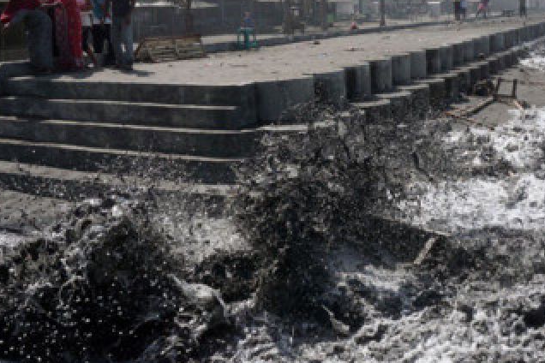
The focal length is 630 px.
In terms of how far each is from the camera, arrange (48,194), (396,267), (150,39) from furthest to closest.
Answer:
1. (150,39)
2. (48,194)
3. (396,267)

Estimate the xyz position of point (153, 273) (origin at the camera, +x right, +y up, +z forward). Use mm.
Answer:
(-874, -686, 4870)

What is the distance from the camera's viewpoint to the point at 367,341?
4.48 m

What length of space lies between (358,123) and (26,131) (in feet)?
13.7

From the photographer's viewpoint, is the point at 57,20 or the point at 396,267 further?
the point at 57,20

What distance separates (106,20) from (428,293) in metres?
7.71

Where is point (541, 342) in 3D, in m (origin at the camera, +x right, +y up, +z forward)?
(1.84, -1.11, 4.17)

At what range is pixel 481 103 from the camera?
1161 cm

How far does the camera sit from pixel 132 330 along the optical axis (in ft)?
15.0

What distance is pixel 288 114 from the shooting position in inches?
278

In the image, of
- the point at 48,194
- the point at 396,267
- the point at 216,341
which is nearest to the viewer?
the point at 216,341

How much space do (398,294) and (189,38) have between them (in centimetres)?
1020

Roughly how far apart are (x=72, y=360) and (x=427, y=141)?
5.40 meters

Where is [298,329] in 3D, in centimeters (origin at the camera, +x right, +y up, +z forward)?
(20, -109, 468)

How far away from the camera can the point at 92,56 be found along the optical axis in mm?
10374

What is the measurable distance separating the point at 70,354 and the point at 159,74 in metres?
5.30

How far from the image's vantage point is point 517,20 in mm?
35812

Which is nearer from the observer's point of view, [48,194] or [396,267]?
[396,267]

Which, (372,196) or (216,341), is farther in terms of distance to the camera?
(372,196)

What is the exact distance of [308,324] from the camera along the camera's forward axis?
15.5 ft

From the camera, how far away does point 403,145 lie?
7.84 metres

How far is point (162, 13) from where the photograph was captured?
31415 millimetres

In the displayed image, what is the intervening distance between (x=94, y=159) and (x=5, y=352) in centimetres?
311
